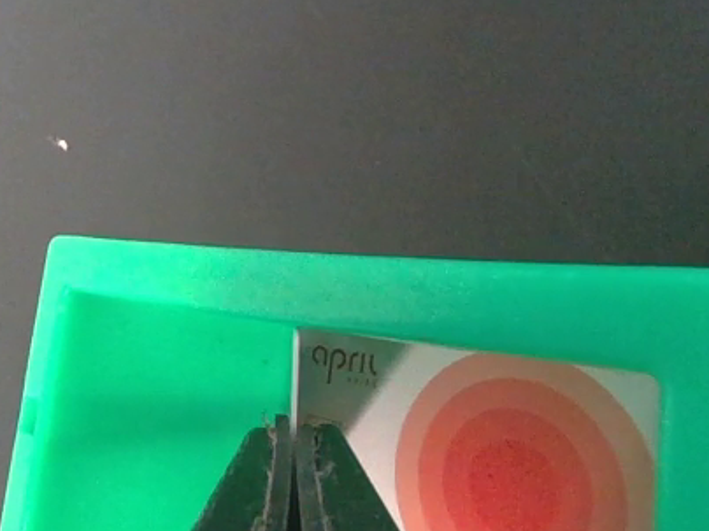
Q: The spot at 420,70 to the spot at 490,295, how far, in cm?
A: 11.4 cm.
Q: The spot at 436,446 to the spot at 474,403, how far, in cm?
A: 1.3 cm.
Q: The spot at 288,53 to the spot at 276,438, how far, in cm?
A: 15.3 cm.
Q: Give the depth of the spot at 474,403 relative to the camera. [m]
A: 0.150 m.
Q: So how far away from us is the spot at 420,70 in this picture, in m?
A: 0.182 m.
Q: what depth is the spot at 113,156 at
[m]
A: 0.259 m.
